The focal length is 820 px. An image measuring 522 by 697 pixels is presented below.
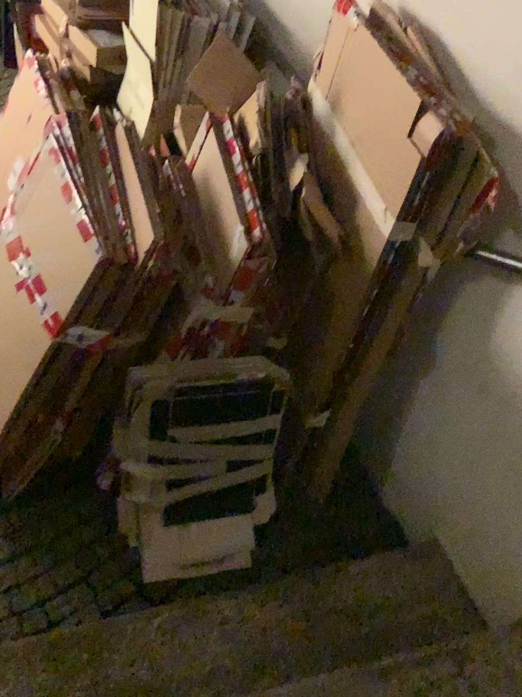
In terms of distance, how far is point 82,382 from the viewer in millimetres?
2063

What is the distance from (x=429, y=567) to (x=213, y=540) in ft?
1.86

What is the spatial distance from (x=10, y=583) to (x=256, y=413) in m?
0.75

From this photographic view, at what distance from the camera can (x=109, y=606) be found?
2.07 meters

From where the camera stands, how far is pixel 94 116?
2192 mm

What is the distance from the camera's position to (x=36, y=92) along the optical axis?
8.70 ft

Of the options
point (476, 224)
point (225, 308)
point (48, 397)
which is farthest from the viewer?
point (48, 397)

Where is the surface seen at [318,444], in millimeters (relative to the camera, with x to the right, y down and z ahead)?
(155, 258, 2219)

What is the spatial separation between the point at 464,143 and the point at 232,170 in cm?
61

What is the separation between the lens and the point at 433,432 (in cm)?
203

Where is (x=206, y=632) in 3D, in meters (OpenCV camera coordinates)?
(-0.12, 0.64, 1.87)

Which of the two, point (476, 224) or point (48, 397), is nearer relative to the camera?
point (476, 224)

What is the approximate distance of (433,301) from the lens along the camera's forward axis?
1924mm

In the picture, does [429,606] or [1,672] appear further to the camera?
[429,606]

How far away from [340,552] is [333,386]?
486mm

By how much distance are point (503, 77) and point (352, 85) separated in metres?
0.39

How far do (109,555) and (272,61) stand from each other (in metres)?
1.52

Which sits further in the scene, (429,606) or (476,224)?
(429,606)

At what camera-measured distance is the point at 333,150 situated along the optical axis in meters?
1.97

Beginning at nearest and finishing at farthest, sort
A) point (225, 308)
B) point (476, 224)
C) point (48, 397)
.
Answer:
point (476, 224) < point (225, 308) < point (48, 397)

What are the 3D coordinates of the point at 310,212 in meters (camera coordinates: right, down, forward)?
(0.12, -0.33, 1.99)

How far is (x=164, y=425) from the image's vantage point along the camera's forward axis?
2.01 metres

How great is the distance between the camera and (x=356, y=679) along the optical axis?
1711mm
